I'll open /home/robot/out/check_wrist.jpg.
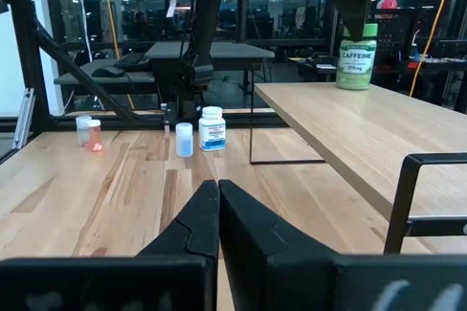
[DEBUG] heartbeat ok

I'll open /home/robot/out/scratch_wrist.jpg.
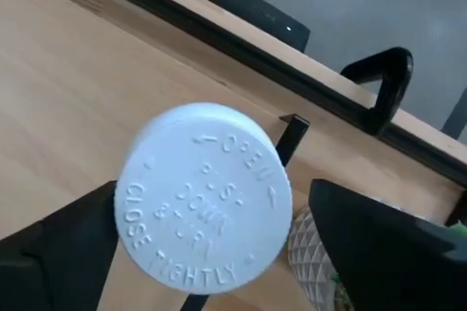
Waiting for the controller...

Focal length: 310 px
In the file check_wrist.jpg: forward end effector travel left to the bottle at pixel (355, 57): 36.4 centimetres
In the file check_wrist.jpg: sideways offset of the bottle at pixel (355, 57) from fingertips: 22.7 centimetres right
